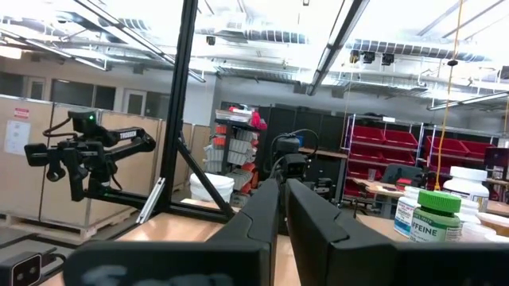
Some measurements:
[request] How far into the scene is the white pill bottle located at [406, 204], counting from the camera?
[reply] 44.6 centimetres
